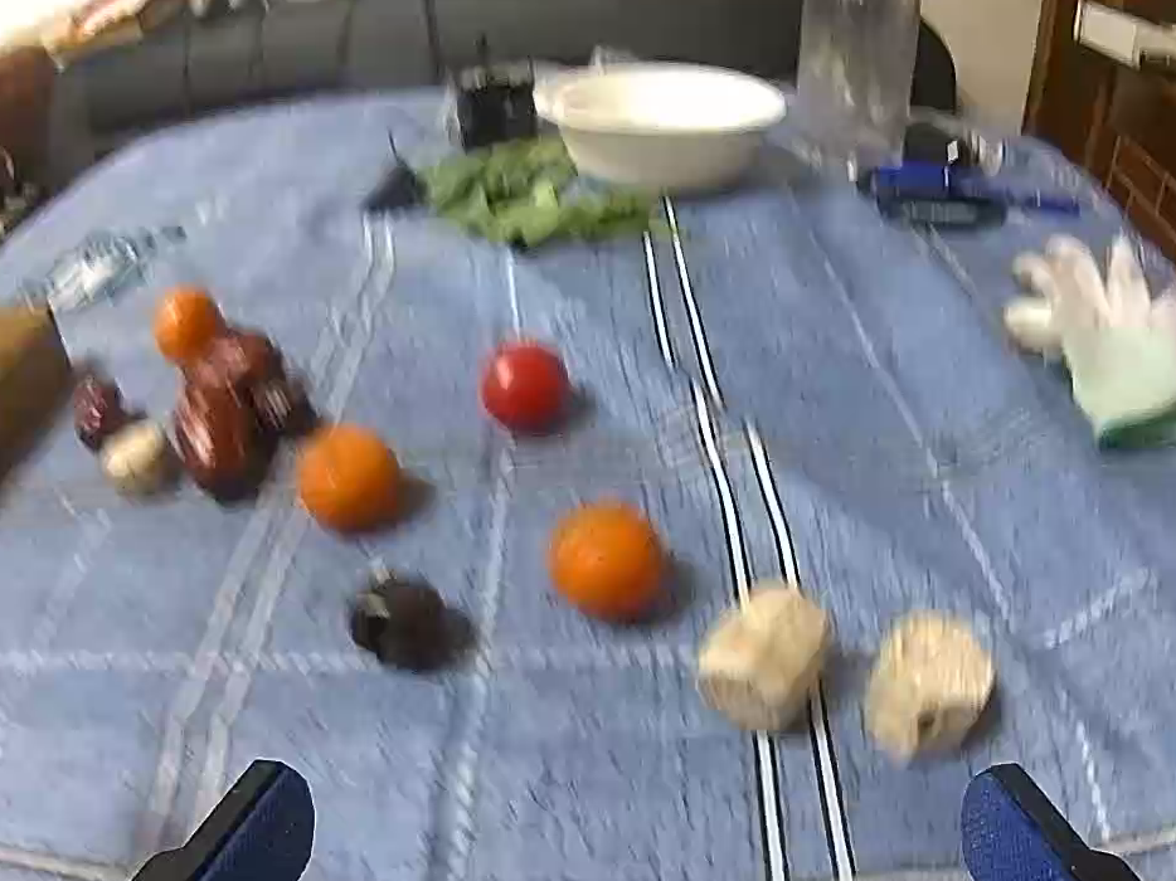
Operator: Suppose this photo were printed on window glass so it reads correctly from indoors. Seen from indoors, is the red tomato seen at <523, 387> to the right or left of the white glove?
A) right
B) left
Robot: B) left
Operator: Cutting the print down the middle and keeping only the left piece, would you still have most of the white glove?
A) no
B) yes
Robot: A) no
